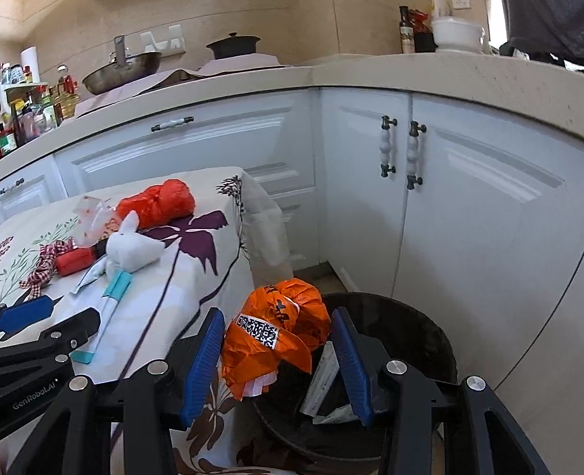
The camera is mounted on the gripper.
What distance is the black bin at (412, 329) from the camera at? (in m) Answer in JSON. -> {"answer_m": 0.371}
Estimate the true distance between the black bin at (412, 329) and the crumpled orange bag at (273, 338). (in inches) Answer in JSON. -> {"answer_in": 13.5}
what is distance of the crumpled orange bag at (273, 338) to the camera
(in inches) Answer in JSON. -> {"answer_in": 4.0}
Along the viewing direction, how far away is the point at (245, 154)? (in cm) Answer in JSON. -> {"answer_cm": 75.8}
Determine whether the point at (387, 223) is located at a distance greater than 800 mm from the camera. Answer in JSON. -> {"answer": false}
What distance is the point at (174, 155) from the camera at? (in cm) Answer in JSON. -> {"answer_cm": 69.2}
